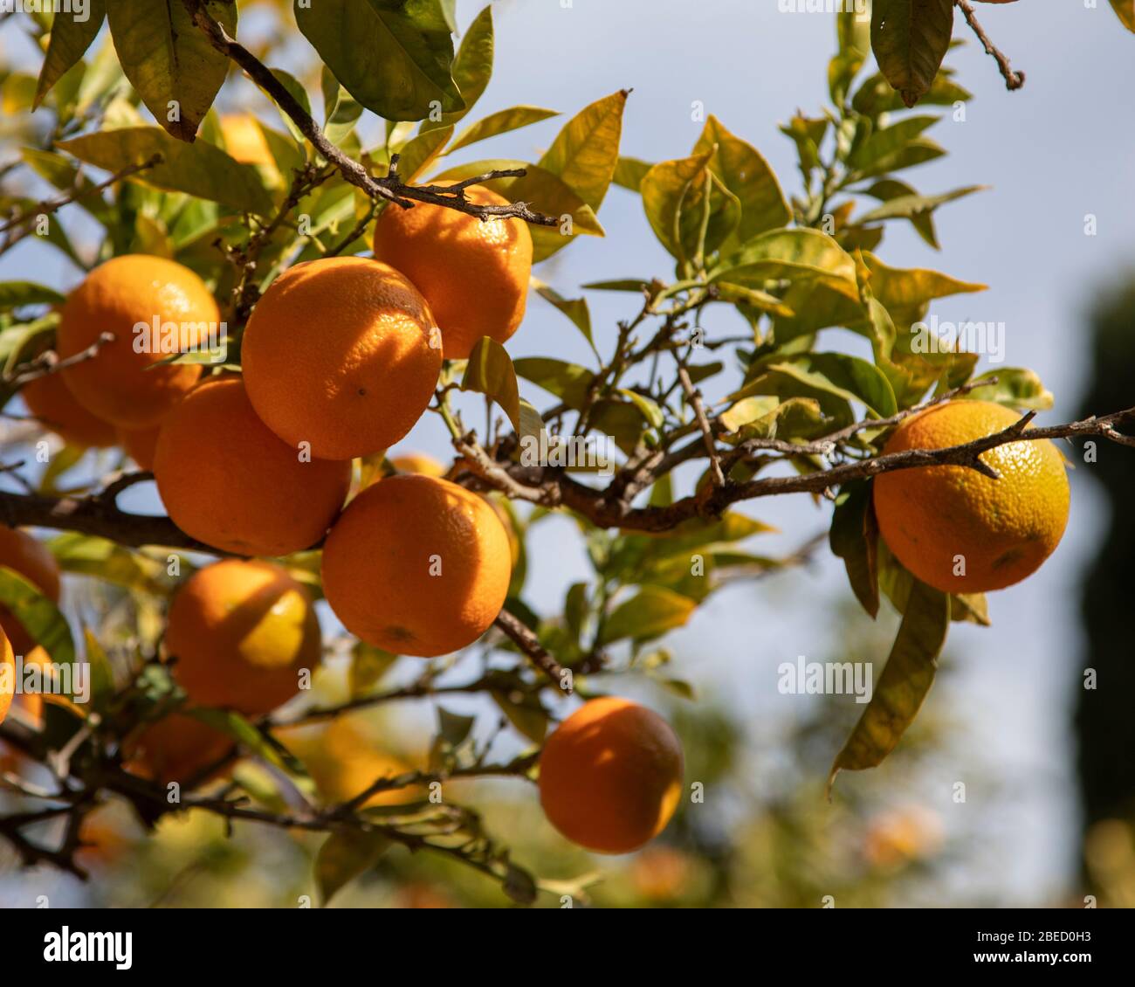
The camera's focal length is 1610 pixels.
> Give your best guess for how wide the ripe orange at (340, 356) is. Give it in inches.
2.7 inches
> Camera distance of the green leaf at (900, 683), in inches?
25.0 inches
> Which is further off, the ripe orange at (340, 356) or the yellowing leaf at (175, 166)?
the yellowing leaf
